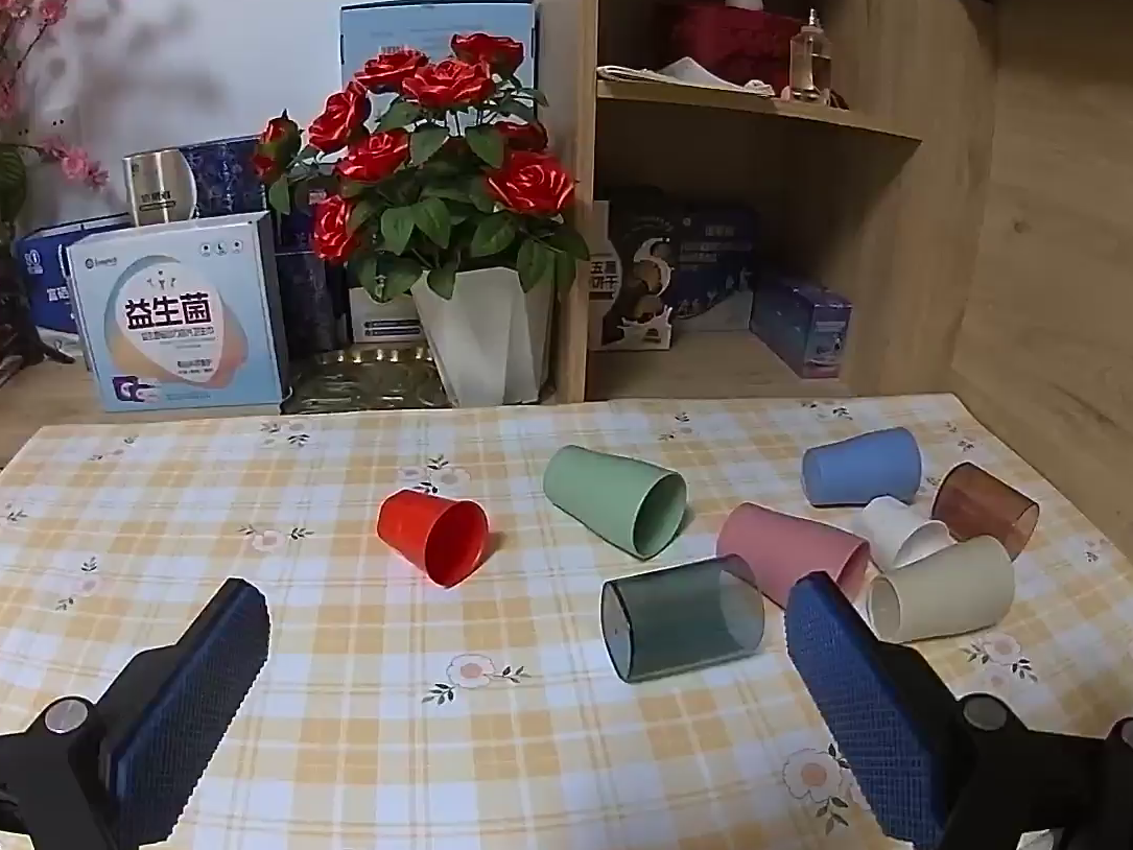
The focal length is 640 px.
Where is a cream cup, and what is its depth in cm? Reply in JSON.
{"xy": [941, 590], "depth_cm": 37.2}
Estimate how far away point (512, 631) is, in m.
0.428
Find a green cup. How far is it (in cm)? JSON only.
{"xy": [614, 512], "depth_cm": 48.1}
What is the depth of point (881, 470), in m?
0.520
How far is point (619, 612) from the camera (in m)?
0.371
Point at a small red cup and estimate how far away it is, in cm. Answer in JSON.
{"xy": [434, 535], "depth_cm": 47.8}
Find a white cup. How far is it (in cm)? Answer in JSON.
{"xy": [904, 533], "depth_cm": 43.0}
